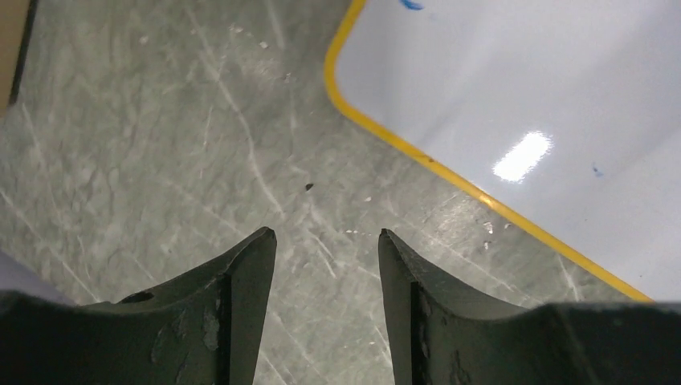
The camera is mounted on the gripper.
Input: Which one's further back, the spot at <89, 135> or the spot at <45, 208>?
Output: The spot at <45, 208>
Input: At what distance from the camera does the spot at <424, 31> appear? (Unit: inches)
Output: 6.6 inches
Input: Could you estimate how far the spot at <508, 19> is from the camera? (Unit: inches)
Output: 6.2 inches
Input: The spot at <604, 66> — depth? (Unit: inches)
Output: 6.1 inches
